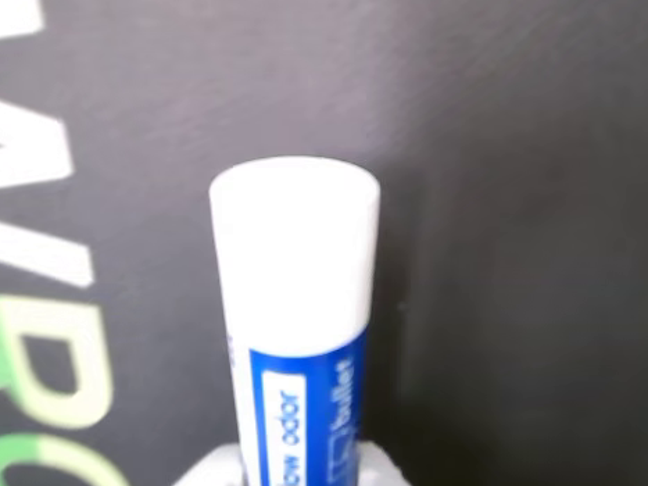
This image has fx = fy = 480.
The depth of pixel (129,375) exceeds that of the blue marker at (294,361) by 30 mm.
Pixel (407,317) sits 84 mm from the camera.
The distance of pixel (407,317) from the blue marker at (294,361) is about 28 mm.
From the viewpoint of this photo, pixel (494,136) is 69 mm away.
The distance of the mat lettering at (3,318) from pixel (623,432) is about 118 mm.
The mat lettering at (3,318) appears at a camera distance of 87 mm.
